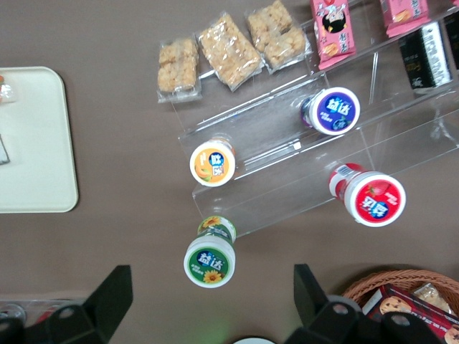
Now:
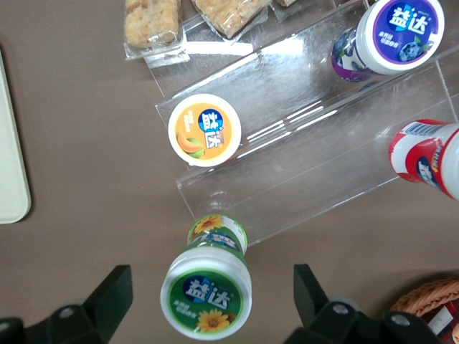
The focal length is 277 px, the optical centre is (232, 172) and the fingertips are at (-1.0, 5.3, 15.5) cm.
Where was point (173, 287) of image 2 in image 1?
[191, 257]
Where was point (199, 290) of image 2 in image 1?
[206, 259]
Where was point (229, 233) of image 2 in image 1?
[224, 228]
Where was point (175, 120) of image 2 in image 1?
[194, 158]
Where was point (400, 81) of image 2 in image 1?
[337, 138]
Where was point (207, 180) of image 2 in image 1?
[212, 194]
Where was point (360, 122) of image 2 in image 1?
[312, 162]
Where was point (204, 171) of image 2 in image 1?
[210, 188]
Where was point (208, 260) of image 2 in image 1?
[211, 242]
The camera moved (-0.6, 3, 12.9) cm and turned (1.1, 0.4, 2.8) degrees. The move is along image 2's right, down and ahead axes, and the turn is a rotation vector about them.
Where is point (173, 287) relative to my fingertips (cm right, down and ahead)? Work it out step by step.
Same point in image 1: (191, 257)
Lens distortion: small
With the camera's turn undone = (191, 257) rotated by (-1.1, -0.4, -2.8) degrees = (193, 265)
Shift in y = 265 - 287 = -22 px
Pixels from centre = 265 - 172 = 93 px
Depth = (focal length * move down - pixels from centre * move ahead) / shift = (277 * 3 - 93 * 12.9) / (-22) = (831 - 1199.7) / (-22) = -368.7 / (-22) = 16.8 cm
Right of the camera = (x - centre x) * depth / focal length = (173 - 232) * 16.8 / 277 = -3.6 cm
Down from the camera = (y - centre y) * depth / focal length = (287 - 172) * 16.8 / 277 = 7.0 cm
Offset = (right, down, depth) - fingertips = (-3.6, 7.0, 16.8) - (-1.0, 5.3, 15.5) = (-2.6, 1.7, 1.3) cm
If I closed now, would that point be between the fingertips? no
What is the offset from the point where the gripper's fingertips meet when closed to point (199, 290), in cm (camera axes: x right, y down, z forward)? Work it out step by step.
Same point in image 1: (206, 259)
Lens distortion: small
With the camera's turn undone = (206, 259) rotated by (-1.1, -0.4, -2.8) degrees = (208, 266)
Shift in y = 266 - 290 = -24 px
Pixels from centre = 266 - 172 = 94 px
Depth = (focal length * move down - pixels from centre * move ahead) / shift = (277 * 3 - 94 * 12.9) / (-24) = (831 - 1212.6) / (-24) = -381.6 / (-24) = 15.9 cm
Right of the camera = (x - centre x) * depth / focal length = (199 - 232) * 15.9 / 277 = -1.9 cm
Down from the camera = (y - centre y) * depth / focal length = (290 - 172) * 15.9 / 277 = 6.8 cm
Offset = (right, down, depth) - fingertips = (-1.9, 6.8, 15.9) - (-1.0, 5.3, 15.5) = (-0.9, 1.5, 0.4) cm
If I closed now, would that point be between the fingertips? maybe
